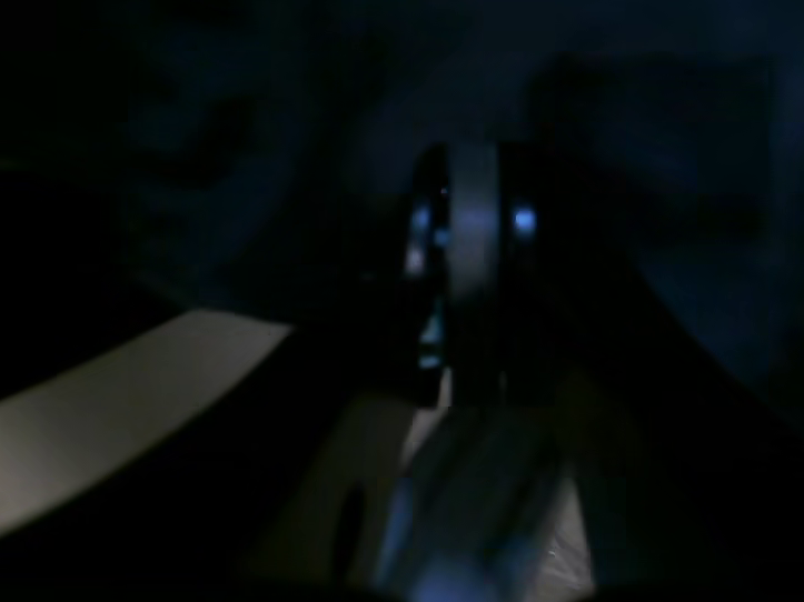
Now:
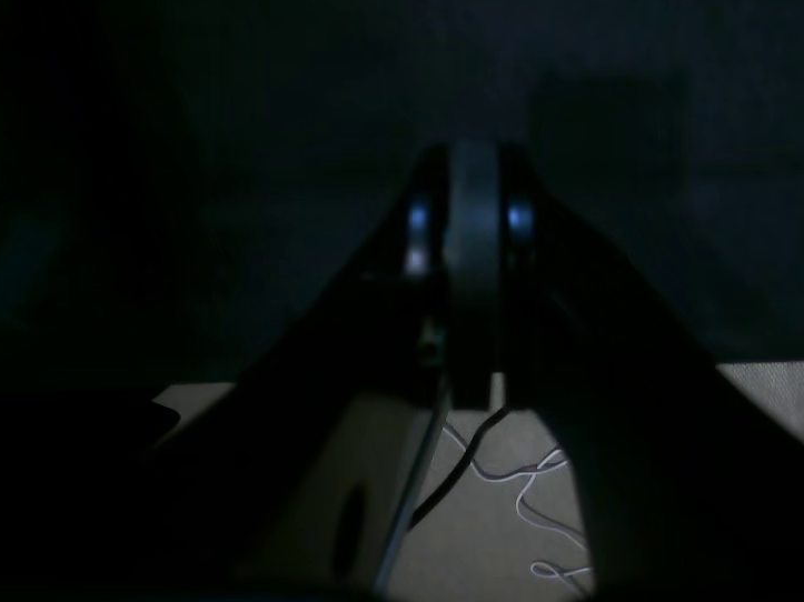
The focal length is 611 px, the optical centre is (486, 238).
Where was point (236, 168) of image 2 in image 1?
[735, 130]
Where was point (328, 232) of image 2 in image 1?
[801, 246]
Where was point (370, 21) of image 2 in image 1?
out of view
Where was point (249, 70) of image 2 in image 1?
out of view
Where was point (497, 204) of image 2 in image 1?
on the gripper
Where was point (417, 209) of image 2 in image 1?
on the gripper
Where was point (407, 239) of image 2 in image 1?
on the gripper
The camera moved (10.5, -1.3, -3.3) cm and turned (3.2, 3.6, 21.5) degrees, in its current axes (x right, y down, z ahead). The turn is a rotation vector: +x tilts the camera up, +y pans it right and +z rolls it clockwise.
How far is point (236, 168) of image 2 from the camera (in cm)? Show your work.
Same point in image 1: (735, 130)
Lens distortion: small
Without the rotation = (735, 130) rotated by (-3.2, -3.6, -21.5) degrees = (641, 92)
Disparity in x = 641 - 236 = 405 px
Pixels from centre = 641 - 486 = 155 px
Depth = (focal length * move right - pixels from centre * move ahead) / disparity = (611 * 10.5 - 155 * (-3.3)) / 405 = (6415.5 - (-511.5)) / 405 = 6927 / 405 = 17.1 cm
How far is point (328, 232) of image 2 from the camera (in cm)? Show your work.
Same point in image 1: (801, 246)
Lens distortion: small
Without the rotation = (801, 246) rotated by (-3.2, -3.6, -21.5) degrees = (742, 173)
Disparity in x = 742 - 328 = 414 px
Pixels from centre = 742 - 486 = 256 px
Depth = (focal length * move right - pixels from centre * move ahead) / disparity = (611 * 10.5 - 256 * (-3.3)) / 414 = (6415.5 - (-844.8)) / 414 = 7260.3 / 414 = 17.5 cm
